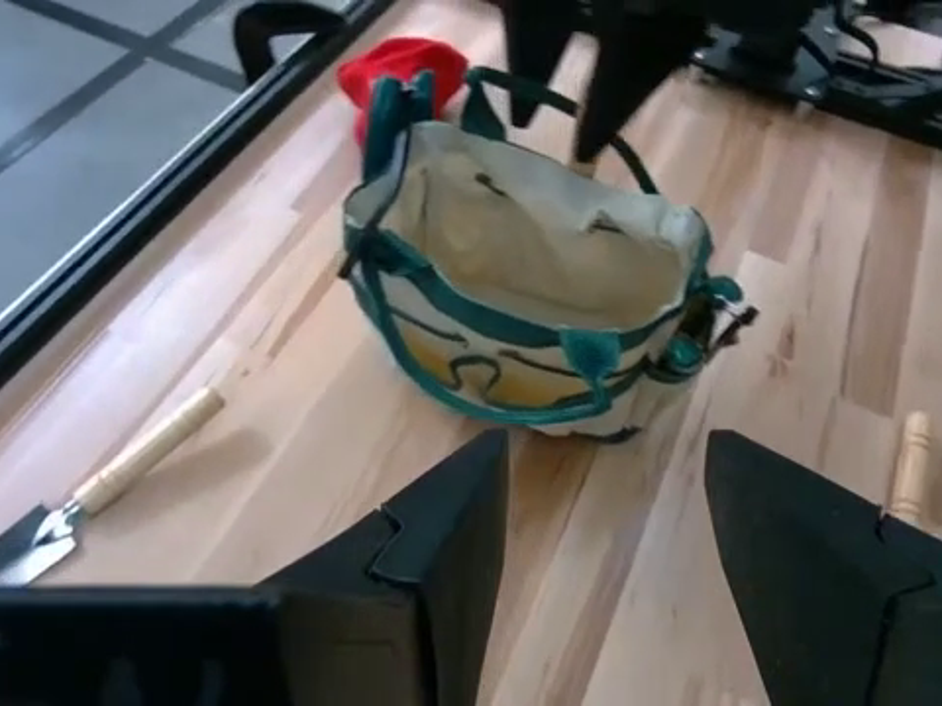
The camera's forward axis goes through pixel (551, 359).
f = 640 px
[request] The small trowel's position minus the fingertip position, in camera axes x right, y down, z forward, units of inches: what is it?
[reply] (-11.6, 3.3, 9.4)
[request] What is the position of the wooden handle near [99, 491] relative to the gripper's fingertip point, as x, y, z in inches with camera axes x right, y down, z forward?
[reply] (-10.5, 2.2, 9.7)
